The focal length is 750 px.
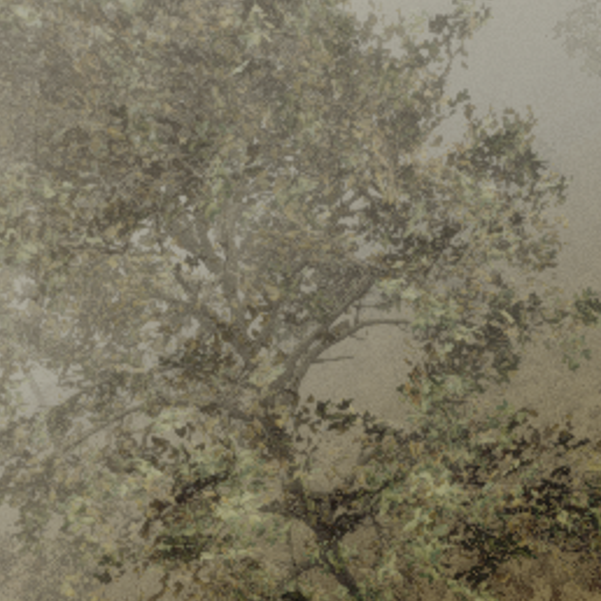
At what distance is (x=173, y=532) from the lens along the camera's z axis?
9.41 metres

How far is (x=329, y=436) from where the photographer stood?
22.7 meters

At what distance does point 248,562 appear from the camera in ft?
29.6

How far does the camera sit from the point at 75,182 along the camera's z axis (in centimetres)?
812

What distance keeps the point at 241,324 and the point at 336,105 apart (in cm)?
444

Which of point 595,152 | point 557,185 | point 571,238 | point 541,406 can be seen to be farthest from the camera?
point 595,152

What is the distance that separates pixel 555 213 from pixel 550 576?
985 inches

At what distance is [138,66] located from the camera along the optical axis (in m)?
9.30

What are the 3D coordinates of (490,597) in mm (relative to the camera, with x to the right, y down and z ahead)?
(2749, 4451, 11600)

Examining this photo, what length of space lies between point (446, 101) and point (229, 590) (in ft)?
24.8

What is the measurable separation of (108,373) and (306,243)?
6.02 m

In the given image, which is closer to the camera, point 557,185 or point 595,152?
point 557,185

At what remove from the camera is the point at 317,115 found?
1083cm

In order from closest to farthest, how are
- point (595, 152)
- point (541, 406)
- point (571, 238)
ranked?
1. point (541, 406)
2. point (571, 238)
3. point (595, 152)

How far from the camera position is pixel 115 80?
29.1 ft

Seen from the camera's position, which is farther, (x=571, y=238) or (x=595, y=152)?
(x=595, y=152)

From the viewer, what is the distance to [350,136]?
11.4 meters

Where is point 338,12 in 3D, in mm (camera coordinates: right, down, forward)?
(353, -3100, 8168)

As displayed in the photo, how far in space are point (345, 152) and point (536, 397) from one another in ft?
36.9

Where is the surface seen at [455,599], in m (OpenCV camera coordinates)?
(2.70, 5.44, 13.99)

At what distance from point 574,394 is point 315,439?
23.8 feet
